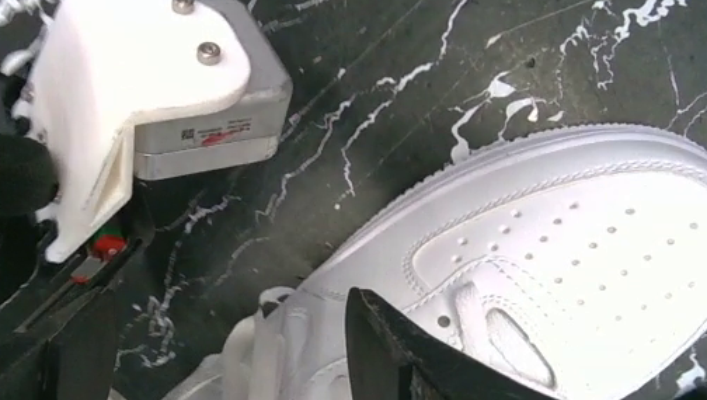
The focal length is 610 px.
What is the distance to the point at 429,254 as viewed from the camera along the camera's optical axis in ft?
0.727

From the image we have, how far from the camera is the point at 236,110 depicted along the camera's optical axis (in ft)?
0.466

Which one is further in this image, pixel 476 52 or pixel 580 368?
pixel 476 52

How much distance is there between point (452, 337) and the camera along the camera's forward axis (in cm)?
20.3

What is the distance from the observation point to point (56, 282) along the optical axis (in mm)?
151

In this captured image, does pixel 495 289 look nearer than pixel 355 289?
No

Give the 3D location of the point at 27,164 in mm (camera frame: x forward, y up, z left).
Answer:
(145, 9, 83)

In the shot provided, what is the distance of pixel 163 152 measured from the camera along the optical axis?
140 mm

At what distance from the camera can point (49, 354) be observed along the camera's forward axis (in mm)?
91

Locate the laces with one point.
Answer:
(261,379)

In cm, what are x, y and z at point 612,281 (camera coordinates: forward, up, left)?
(20.3, -2.6, -8.0)

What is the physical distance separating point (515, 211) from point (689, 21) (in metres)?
0.099

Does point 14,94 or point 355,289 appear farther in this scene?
point 14,94

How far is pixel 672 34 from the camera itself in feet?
0.806

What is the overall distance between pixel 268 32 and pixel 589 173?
14.8cm

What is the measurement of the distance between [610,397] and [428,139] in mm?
120

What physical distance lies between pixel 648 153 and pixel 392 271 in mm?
92

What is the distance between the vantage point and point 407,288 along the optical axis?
0.217 meters
